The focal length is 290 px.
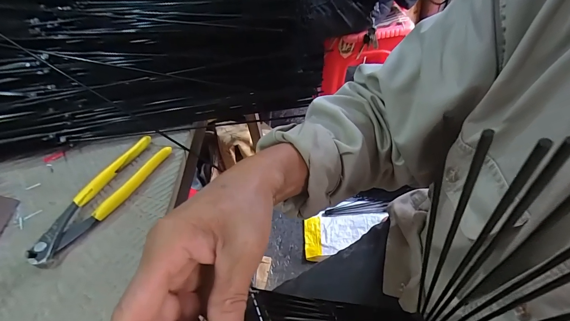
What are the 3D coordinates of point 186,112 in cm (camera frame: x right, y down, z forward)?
(-13.0, -6.3, 38.2)

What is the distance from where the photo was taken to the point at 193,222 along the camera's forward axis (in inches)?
5.93

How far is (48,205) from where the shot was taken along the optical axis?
326mm

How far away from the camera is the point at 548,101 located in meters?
0.177

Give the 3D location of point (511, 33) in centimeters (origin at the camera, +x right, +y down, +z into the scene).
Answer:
(14.7, -8.2, 18.9)

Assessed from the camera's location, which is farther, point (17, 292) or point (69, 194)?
point (69, 194)

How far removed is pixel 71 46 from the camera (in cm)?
37.1

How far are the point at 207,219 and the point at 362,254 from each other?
338 millimetres

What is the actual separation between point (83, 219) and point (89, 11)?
0.286 meters

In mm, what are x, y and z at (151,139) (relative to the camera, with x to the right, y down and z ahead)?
(-169, -26, 369)

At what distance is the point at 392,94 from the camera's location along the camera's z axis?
0.267 m

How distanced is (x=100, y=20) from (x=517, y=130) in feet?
1.541

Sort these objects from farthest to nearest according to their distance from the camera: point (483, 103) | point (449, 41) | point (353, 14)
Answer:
1. point (353, 14)
2. point (449, 41)
3. point (483, 103)

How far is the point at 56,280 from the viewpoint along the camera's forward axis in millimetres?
273

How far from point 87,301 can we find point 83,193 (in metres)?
0.112

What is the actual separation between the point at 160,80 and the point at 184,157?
0.104m

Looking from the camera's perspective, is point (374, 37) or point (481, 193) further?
point (374, 37)

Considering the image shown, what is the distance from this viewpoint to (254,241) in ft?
0.521

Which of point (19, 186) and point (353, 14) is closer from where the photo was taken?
point (19, 186)

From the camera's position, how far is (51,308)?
0.844ft

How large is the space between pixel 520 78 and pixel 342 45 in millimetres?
903

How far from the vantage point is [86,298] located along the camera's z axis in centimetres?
26.0

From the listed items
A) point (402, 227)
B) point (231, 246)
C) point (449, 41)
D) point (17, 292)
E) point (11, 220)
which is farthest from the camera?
point (402, 227)
